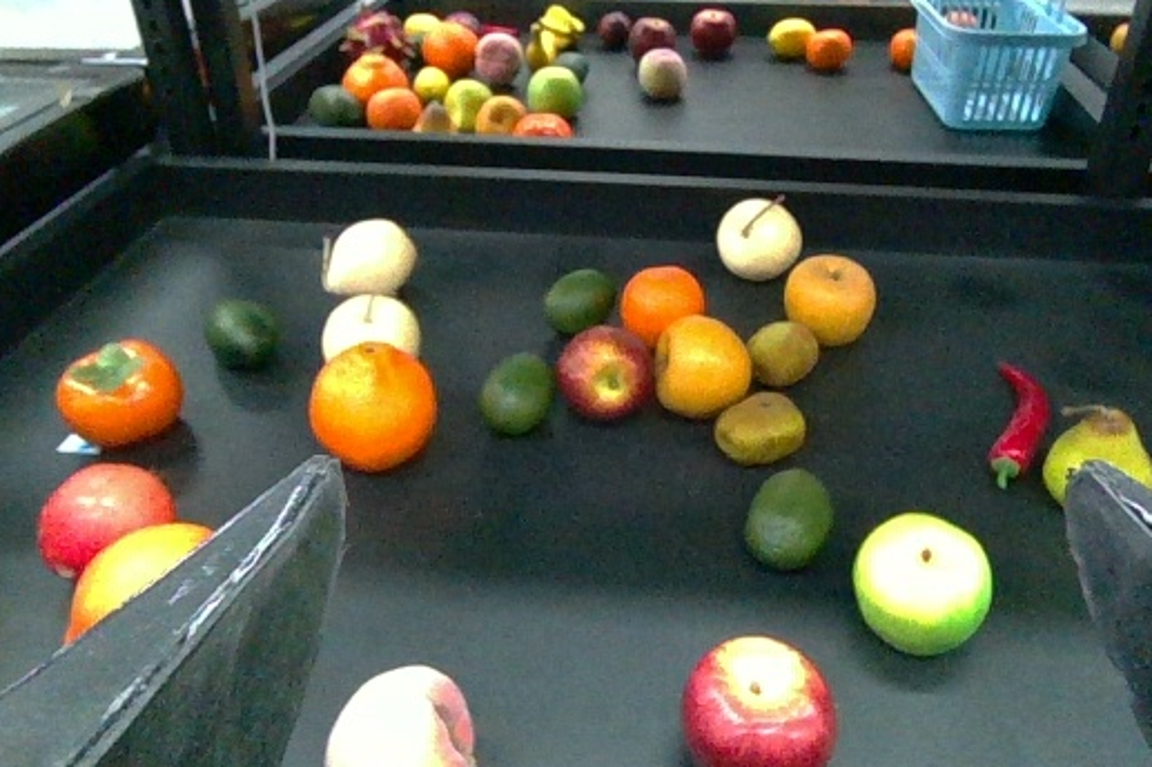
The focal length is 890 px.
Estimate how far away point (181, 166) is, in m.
1.05
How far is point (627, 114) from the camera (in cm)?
149.7
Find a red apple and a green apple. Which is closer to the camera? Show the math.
Red apple: pixel (758, 719), depth ≈ 44.9 cm
Green apple: pixel (921, 580), depth ≈ 53.5 cm
Depths: 44.9 < 53.5
Closer: red apple
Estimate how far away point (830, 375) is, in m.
0.81
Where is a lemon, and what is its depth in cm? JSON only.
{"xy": [789, 39], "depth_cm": 180.8}
